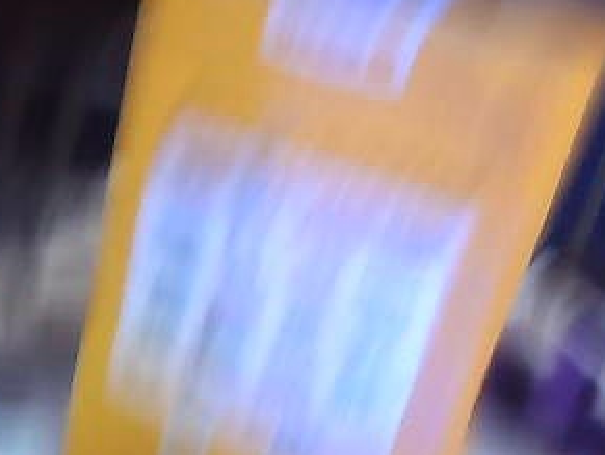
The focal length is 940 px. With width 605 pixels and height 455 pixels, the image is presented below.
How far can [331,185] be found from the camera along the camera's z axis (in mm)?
327

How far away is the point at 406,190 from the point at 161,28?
0.10 meters

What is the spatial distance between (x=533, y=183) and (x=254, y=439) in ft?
0.47

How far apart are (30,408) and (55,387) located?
0.110ft

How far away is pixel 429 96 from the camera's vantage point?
0.31 m

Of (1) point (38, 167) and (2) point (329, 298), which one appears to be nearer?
(2) point (329, 298)

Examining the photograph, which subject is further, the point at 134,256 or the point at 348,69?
the point at 134,256

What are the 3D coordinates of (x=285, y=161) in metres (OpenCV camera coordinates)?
(-0.006, -0.023, 0.330)

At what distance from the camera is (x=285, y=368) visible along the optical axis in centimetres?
34.9

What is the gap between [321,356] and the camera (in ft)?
1.13

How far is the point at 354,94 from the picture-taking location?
31.6cm

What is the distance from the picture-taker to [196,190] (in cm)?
34.4

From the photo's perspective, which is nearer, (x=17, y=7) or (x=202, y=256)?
(x=202, y=256)

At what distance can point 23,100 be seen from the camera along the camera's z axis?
66.5cm

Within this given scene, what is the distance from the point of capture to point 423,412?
35.1 centimetres

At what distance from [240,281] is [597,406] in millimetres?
388

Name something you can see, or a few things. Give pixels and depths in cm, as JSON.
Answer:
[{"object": "yellow paper bag", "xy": [323, 271], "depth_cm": 33.6}]

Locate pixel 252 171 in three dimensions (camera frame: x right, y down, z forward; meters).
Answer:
(-0.018, -0.020, 0.335)
